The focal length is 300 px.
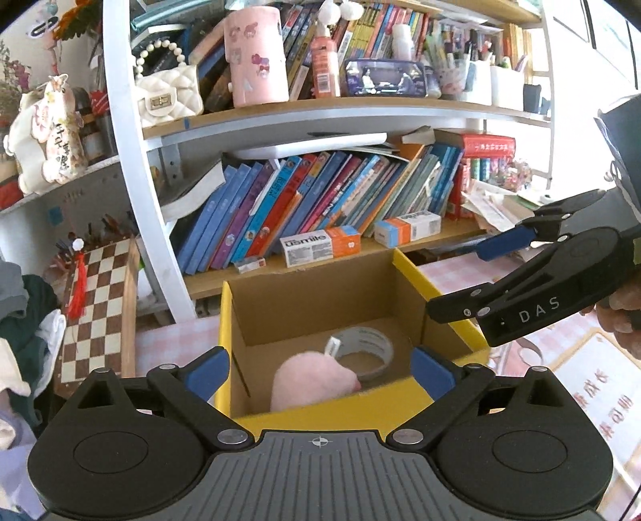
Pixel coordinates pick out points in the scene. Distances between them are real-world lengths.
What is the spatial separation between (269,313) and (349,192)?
0.986 ft

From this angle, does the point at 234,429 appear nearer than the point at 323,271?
Yes

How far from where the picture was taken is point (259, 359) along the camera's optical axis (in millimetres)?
409

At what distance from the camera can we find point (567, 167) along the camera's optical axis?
1.939 ft

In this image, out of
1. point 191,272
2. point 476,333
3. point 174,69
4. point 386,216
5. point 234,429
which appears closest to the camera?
point 234,429

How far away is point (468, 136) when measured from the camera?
62.2cm

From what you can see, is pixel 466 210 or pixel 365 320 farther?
pixel 466 210

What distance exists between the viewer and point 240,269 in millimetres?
543

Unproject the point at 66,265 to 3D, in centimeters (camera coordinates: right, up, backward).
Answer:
(-60.8, 2.7, -51.8)

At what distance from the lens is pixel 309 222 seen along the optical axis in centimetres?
58.1

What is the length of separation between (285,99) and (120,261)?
1.252ft

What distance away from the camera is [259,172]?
0.513m

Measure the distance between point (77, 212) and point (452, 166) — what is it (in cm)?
95.5

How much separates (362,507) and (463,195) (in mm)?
701

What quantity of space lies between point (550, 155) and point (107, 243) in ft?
3.474

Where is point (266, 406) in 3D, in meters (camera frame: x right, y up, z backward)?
(-0.068, -0.161, -0.342)

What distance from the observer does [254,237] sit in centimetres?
56.1

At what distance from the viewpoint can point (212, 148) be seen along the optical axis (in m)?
0.625

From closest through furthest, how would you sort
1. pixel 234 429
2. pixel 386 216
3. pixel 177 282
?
pixel 234 429
pixel 177 282
pixel 386 216

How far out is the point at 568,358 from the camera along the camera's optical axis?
323 mm

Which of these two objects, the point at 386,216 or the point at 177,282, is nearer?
the point at 177,282

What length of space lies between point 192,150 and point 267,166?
25.3 centimetres

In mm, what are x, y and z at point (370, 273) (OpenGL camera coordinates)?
(68, 4, -414)
